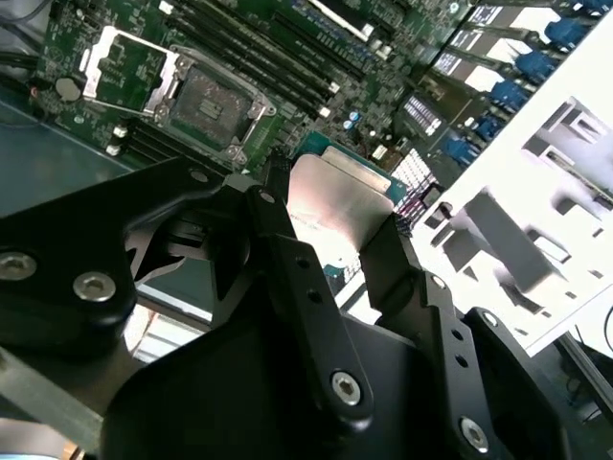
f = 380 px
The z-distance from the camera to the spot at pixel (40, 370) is 2.2 inches.
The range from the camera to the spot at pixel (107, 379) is 2.4 inches.
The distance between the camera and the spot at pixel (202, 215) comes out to 4.0 inches.
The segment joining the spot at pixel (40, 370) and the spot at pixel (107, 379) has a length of 0.4 inches.
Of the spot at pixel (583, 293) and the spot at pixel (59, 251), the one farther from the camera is the spot at pixel (583, 293).
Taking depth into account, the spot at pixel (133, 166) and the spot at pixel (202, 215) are 12.2 inches apart.
